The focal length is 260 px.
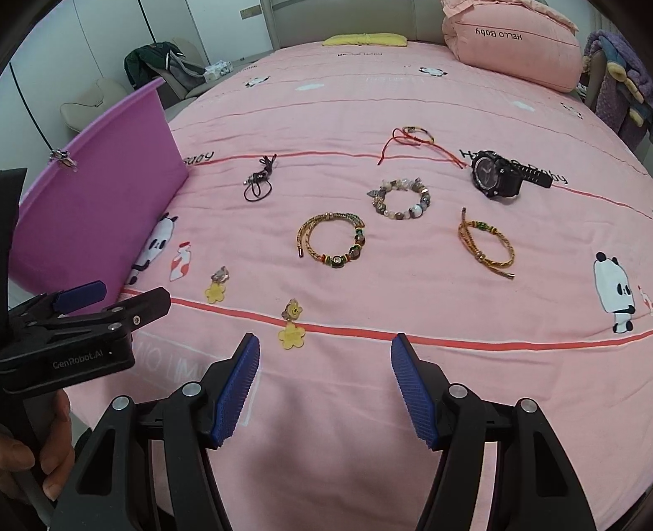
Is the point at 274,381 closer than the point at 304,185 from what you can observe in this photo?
Yes

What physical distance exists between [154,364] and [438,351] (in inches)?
9.52

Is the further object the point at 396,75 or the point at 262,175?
the point at 396,75

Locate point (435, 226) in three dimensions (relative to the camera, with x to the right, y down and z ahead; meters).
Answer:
(0.103, -0.038, 0.225)

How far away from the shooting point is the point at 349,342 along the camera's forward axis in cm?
17.6

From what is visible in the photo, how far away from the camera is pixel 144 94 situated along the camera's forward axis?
0.22m

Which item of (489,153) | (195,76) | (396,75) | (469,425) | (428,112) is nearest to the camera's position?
(469,425)

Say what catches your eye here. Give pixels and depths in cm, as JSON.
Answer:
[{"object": "pink bedspread", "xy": [345, 103], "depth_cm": 44.8}]

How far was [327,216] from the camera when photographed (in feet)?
0.81

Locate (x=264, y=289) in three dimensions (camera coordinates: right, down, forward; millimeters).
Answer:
(-53, 21, 214)

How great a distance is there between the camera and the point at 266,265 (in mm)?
229

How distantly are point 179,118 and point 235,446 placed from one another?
0.92 metres

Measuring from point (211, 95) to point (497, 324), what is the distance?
105.6 centimetres

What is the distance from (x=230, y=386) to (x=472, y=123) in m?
0.51

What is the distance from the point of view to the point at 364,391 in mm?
154

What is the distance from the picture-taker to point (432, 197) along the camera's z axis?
0.25 metres

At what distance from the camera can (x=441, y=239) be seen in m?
0.21

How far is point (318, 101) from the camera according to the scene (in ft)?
1.57
